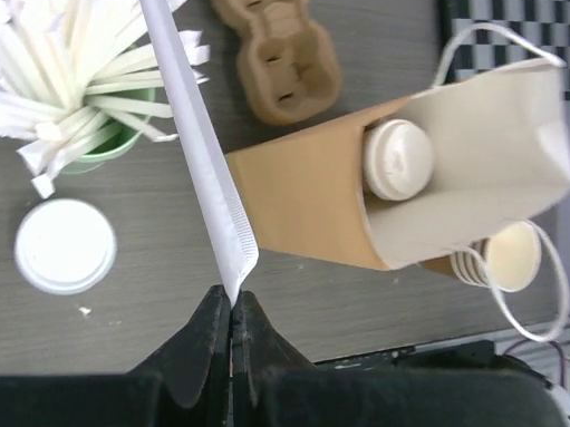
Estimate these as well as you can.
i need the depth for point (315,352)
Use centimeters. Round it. Somewhere near 64cm.
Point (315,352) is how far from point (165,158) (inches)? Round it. Best guess: 13in.
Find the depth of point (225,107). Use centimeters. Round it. It's roughly 58cm from the lens.
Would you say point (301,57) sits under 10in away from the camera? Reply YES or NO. NO
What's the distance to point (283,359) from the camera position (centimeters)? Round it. Close to 9cm.
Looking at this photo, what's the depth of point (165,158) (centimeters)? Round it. Depth: 54cm.
